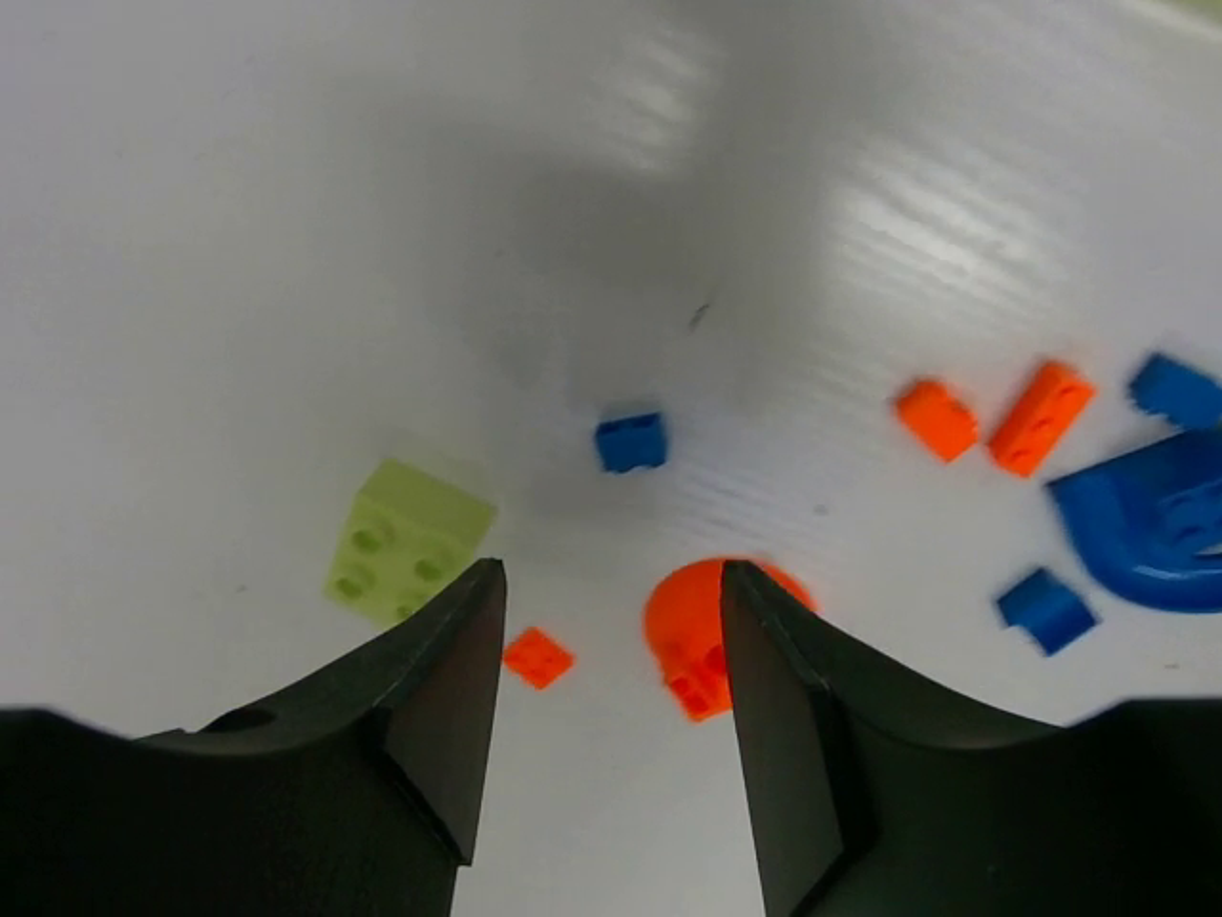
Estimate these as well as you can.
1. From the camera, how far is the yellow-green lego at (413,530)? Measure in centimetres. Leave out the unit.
18.0
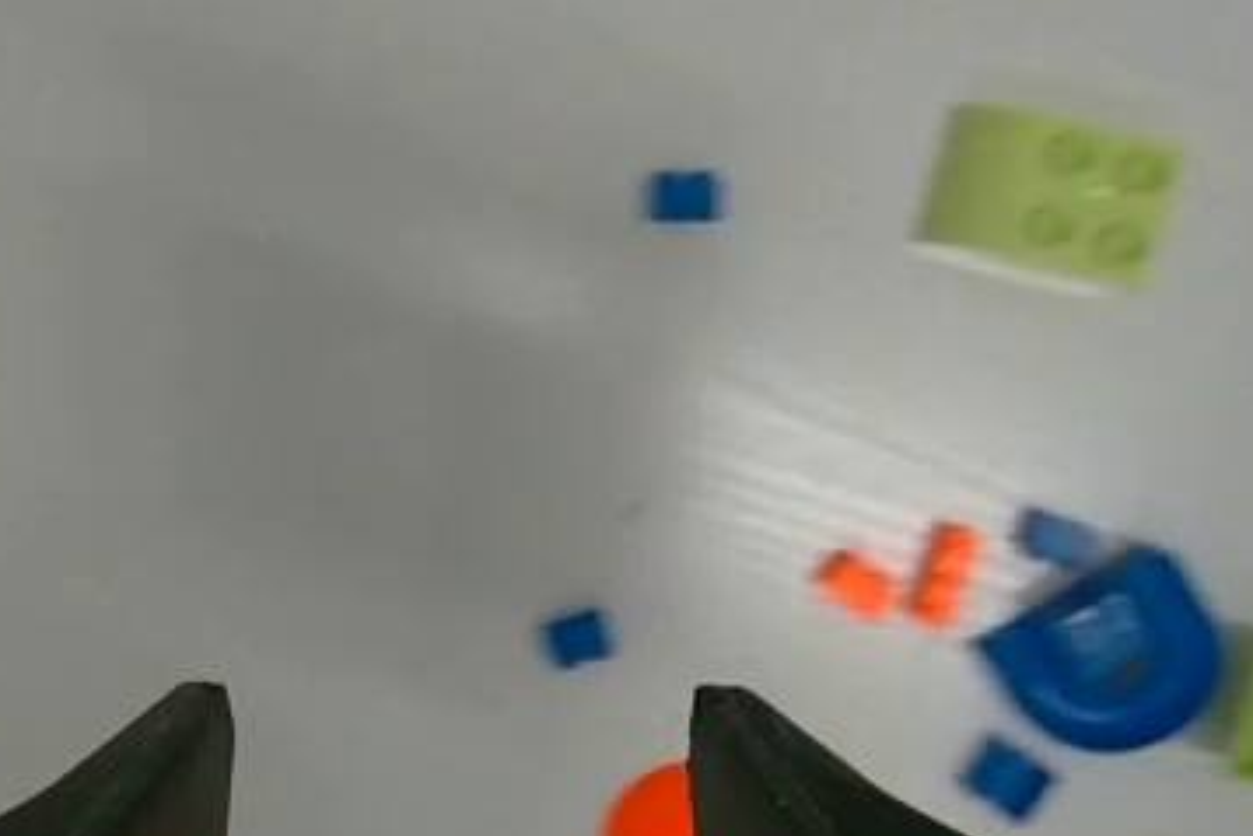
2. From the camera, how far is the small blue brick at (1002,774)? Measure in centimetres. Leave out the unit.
33.5
